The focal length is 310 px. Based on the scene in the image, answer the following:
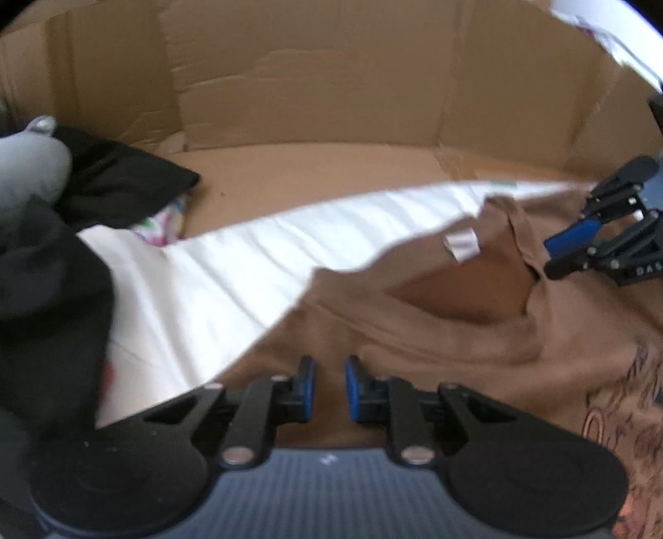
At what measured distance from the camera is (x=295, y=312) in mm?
168

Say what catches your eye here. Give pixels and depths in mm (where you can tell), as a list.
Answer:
- patterned cloth [166,220]: 219 mm
- cardboard floor [332,178]: 281 mm
- brown T-shirt [435,331]: 163 mm
- white neck label [462,244]: 195 mm
- grey garment [28,173]
- white cloth [249,265]: 190 mm

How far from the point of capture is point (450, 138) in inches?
12.46

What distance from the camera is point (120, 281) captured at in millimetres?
146

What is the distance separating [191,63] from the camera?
22.4 centimetres

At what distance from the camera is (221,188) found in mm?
276

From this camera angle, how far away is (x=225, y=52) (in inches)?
8.75

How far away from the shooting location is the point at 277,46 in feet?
0.738

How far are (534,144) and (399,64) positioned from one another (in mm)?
216

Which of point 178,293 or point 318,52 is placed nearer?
point 178,293

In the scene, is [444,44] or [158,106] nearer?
[444,44]

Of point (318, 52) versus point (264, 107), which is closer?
point (318, 52)

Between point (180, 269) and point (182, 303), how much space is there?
0.026 meters

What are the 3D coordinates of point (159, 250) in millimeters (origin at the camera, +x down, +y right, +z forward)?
(-29, -118, 188)

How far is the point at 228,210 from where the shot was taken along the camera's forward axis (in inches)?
10.17

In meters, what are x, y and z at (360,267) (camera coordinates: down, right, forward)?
(-0.015, 0.018, 0.188)

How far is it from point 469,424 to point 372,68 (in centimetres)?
32.0

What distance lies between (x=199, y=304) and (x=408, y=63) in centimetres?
29.9
